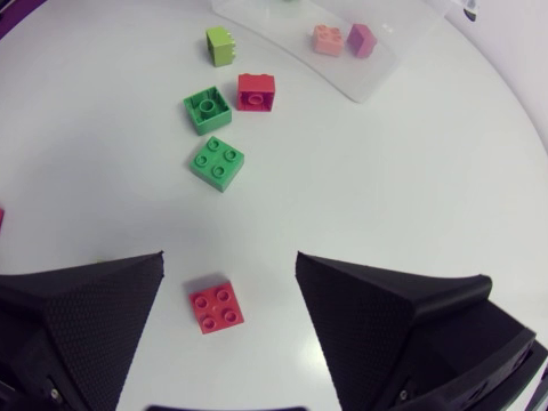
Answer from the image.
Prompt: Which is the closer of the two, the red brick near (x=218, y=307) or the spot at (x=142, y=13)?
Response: red brick near (x=218, y=307)

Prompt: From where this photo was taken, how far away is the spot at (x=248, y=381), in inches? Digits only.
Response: 6.9

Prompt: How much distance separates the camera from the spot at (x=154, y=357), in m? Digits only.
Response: 0.169

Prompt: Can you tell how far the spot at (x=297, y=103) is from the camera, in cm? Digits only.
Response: 24.1

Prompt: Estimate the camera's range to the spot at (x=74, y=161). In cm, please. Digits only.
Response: 19.4

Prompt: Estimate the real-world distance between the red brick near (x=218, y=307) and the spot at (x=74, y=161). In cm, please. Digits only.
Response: 19.2

